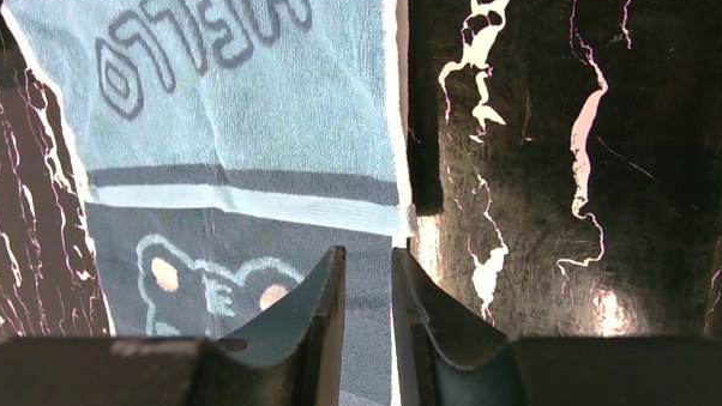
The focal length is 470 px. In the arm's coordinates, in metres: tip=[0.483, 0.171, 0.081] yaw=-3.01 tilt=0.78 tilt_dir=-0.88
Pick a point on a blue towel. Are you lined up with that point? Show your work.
Blue towel: pixel (217, 52)
Where the gripper would land, going straight down: (442, 209)
Offset right in the image ≈ -0.104 m
Offset up in the image ≈ 0.070 m
Image right, in the arm's axes = (cos(yaw), sin(yaw)) = (cos(-3.01), sin(-3.01)) = (-0.991, -0.131)
Image up, in the arm's axes = (-sin(yaw), cos(yaw)) = (0.131, -0.991)
Move = offset right · image right + offset up · image up = -0.104 · (-0.991, -0.131) + 0.070 · (0.131, -0.991) = (0.112, -0.056) m
New position = tip + move = (0.483, 0.171) + (0.112, -0.056) = (0.595, 0.115) m
Length of the move = √(0.112² + (-0.056)²) = 0.125 m
Lined up (within 0.02 m)? 0.125 ≥ 0.02, so no
